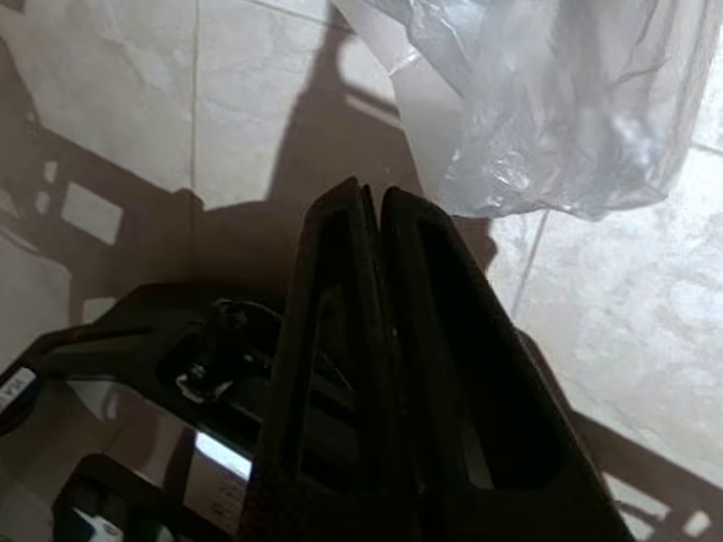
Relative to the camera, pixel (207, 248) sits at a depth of 0.845 metres.
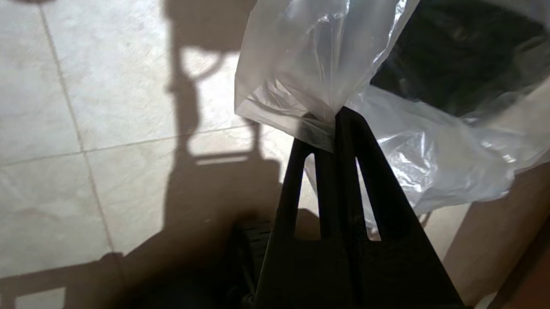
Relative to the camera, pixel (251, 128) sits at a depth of 0.586 metres.
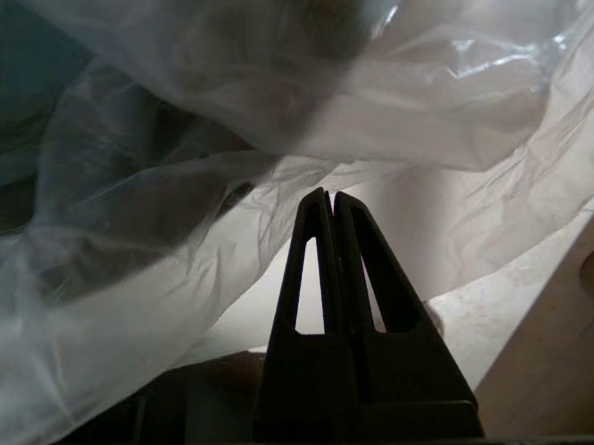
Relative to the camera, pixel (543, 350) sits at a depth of 0.687 metres.
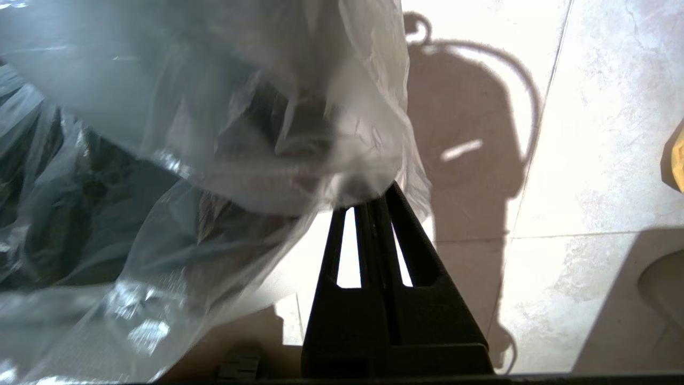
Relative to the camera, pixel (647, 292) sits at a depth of 0.506 metres.
